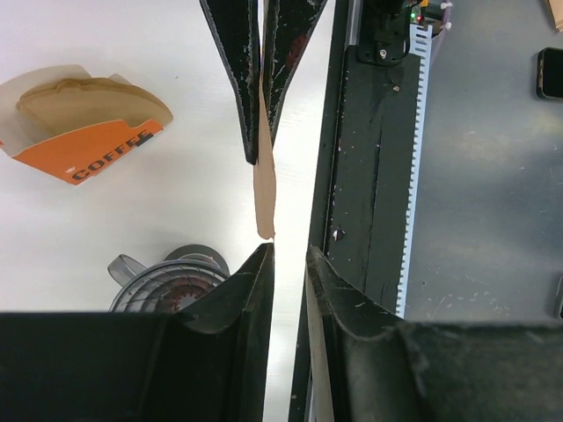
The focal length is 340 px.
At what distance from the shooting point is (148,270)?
0.786 ft

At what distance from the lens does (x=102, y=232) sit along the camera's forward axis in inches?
16.63

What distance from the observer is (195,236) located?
17.55 inches

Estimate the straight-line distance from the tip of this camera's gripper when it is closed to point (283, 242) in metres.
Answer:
0.324

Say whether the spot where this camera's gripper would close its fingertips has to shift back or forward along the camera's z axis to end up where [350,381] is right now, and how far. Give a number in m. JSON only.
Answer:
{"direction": "back", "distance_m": 0.097}

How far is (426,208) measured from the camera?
1.689ft

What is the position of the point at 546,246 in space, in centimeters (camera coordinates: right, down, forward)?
(42.9, 5.8, 55.9)

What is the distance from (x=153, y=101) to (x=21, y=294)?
277mm

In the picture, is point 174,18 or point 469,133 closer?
point 174,18

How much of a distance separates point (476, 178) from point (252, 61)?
51.6cm

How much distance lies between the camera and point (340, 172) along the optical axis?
48.8 cm

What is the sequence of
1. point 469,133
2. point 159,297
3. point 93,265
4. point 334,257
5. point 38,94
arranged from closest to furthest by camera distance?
point 159,297, point 38,94, point 93,265, point 334,257, point 469,133

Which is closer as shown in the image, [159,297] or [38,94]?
[159,297]

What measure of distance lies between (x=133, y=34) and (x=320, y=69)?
249 mm

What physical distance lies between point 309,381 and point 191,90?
1.405 ft

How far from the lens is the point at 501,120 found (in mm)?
542

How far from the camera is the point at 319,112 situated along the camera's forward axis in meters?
0.484

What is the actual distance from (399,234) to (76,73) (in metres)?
0.444

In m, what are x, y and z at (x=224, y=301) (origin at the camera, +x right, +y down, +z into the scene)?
(-0.015, 0.023, 0.086)

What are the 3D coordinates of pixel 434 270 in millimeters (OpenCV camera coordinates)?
(224, 89, 517)

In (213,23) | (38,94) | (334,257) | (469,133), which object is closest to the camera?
(213,23)

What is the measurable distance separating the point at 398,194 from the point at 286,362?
0.941ft

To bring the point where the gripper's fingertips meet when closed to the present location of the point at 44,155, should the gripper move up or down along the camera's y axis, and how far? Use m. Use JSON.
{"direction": "up", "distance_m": 0.071}

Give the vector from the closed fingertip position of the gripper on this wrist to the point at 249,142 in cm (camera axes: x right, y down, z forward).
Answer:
(-1.6, -4.8, -0.4)

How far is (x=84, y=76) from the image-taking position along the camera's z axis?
1.129 feet

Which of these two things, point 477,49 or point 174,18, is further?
point 477,49

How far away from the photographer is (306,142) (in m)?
0.479
